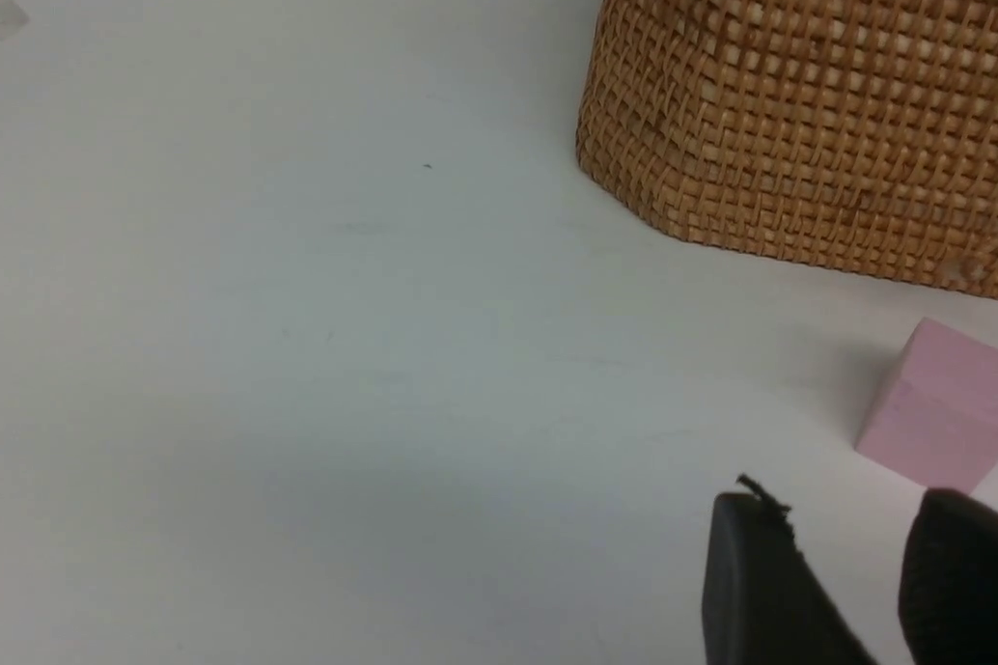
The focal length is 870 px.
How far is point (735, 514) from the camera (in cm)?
10.5
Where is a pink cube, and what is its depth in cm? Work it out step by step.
Pixel: (948, 405)
Opposite edges: (914, 480), (982, 343)
Span in pixels = √((982 − 914)² + (480 − 343)²) = 153 px
Real span ≈ 4.7 cm
Depth = focal length × real span / span in pixels = 870 × 4.7 / 153 = 26.7 cm
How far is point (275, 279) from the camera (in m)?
0.292
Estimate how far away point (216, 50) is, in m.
0.390
